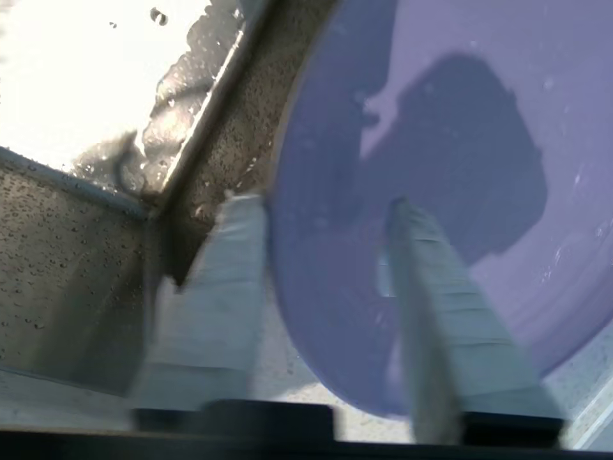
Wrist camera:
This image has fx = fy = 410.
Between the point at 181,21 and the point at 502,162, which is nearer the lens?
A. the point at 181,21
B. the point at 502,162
B. the point at 502,162

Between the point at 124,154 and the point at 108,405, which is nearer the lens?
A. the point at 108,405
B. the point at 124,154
A. the point at 108,405

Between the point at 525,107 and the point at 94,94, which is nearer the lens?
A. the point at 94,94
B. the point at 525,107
B. the point at 525,107

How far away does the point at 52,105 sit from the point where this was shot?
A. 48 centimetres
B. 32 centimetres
B. 32 centimetres

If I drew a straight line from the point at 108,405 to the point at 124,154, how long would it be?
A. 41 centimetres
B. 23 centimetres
B. 23 centimetres

